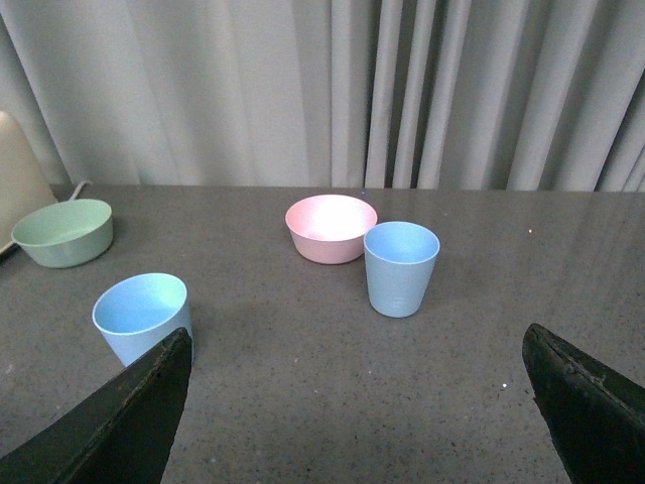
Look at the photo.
Prompt: Point x=352, y=404 vs point x=436, y=285, which is nearer the lens?
Response: Point x=352, y=404

Prompt: Find the curtain and give the pixel.
Response: x=201, y=92

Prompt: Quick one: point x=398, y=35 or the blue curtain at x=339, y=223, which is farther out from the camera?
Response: No blue curtain visible

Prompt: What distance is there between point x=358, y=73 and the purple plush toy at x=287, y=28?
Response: Not visible

